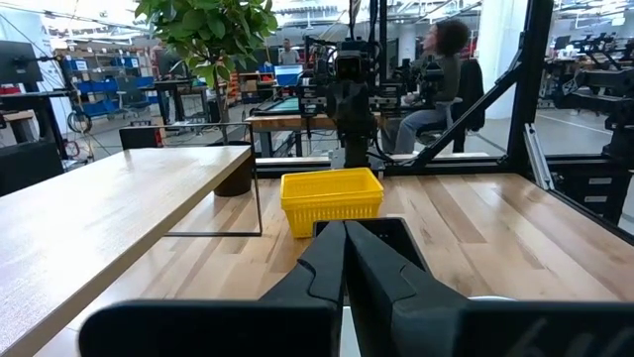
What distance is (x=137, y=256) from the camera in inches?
8.47

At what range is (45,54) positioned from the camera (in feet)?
11.943

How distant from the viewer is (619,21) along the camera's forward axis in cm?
372.0

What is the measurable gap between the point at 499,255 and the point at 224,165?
0.380 m

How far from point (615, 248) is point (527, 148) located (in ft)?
1.005

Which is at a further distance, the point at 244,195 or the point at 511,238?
the point at 244,195

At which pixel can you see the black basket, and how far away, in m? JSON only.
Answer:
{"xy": [381, 227], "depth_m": 0.403}

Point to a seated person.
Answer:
(441,79)

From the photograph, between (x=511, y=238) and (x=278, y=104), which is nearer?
(x=511, y=238)

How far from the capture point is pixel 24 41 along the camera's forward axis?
3513mm

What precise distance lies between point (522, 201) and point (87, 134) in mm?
4973

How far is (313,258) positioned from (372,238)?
0.021 meters

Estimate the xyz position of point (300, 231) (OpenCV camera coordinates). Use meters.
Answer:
(-0.028, 0.077, 0.495)

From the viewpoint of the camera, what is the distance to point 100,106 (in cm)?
427.3

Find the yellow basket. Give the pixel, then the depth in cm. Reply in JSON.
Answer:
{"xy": [332, 199], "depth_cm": 47.3}

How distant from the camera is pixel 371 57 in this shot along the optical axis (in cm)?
59.7

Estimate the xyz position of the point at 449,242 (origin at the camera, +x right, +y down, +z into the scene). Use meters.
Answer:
(0.190, 0.089, 0.468)

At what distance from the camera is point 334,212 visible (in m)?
0.485

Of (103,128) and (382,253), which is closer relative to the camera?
(382,253)

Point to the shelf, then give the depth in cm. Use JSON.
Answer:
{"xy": [110, 212], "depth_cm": 26.6}

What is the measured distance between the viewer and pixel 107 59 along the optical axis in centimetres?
415.3
